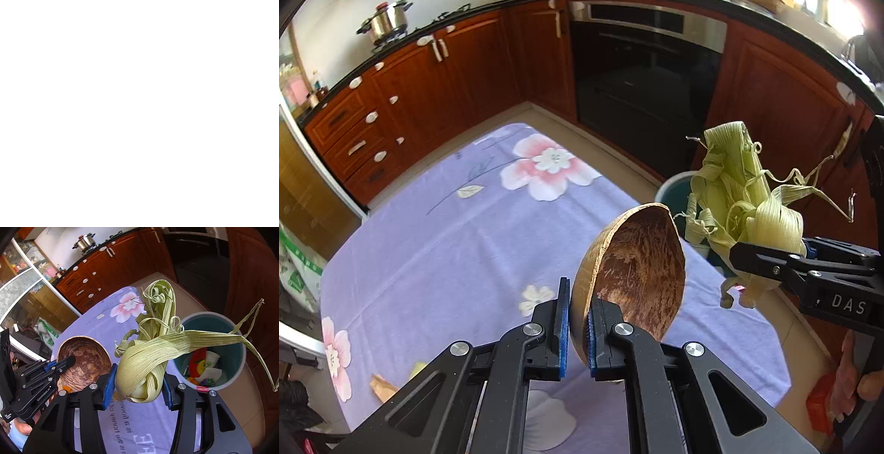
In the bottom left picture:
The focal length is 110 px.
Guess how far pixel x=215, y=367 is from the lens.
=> 35.2 cm
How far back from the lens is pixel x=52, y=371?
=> 11.3 cm
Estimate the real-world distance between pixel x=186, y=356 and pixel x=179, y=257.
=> 69.9 cm
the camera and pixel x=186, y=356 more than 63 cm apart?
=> no
